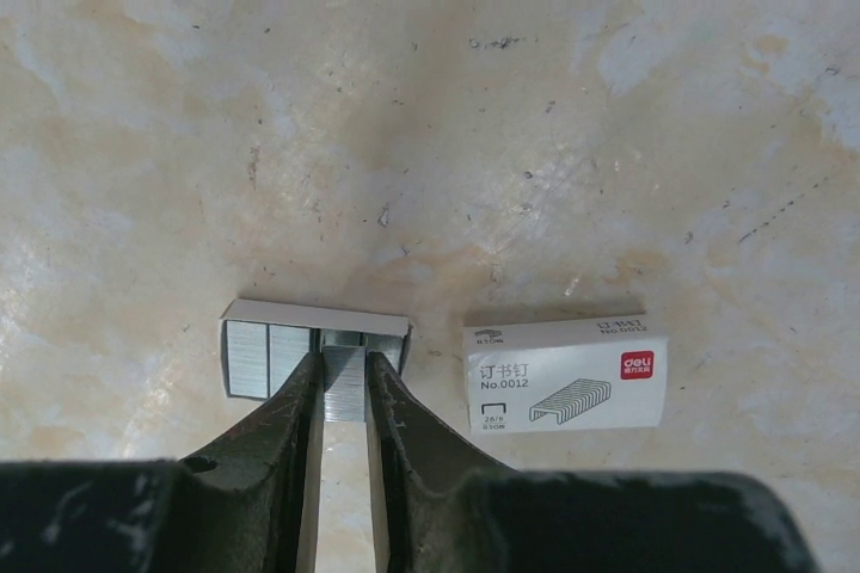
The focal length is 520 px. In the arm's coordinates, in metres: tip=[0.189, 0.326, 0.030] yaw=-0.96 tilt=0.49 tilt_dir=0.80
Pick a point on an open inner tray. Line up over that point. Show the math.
Open inner tray: pixel (260, 349)
Where the gripper would land: (347, 357)
Offset right in the image ≈ -0.026 m
Offset up in the image ≈ 0.001 m
Image right, in the arm's axes = (cos(yaw), sin(yaw)) = (cos(-0.96), sin(-0.96)) = (0.574, -0.819)
Image up, in the arm's axes = (-sin(yaw), cos(yaw)) = (0.819, 0.574)
Move = offset right × image right + offset up × image up = -0.026 × (0.574, -0.819) + 0.001 × (0.819, 0.574) = (-0.014, 0.022) m
New position = tip + move = (0.189, 0.326) + (-0.014, 0.022) = (0.175, 0.348) m
Distance to move = √((-0.014)² + 0.022²) = 0.026 m
Lined up to begin with (within 0.02 m)? 0.026 ≥ 0.02, so no
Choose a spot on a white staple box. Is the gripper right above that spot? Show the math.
White staple box: pixel (563, 374)
Where the gripper would land: (347, 357)
Offset right in the image ≈ 0.061 m
Offset up in the image ≈ 0.000 m
Image right, in the arm's axes = (cos(yaw), sin(yaw)) = (cos(-0.96), sin(-0.96)) = (0.574, -0.819)
Image up, in the arm's axes = (-sin(yaw), cos(yaw)) = (0.819, 0.574)
Move = offset right × image right + offset up × image up = 0.061 × (0.574, -0.819) + 0.000 × (0.819, 0.574) = (0.035, -0.050) m
New position = tip + move = (0.189, 0.326) + (0.035, -0.050) = (0.224, 0.276) m
Distance to move = √(0.035² + (-0.050)²) = 0.061 m
Lined up (within 0.02 m)? 0.061 ≥ 0.02, so no
